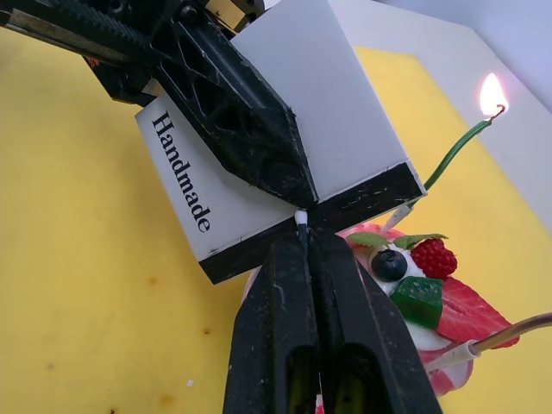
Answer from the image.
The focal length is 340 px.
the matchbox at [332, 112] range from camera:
11cm
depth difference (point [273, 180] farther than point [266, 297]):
4cm
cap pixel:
Not in frame
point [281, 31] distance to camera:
11cm
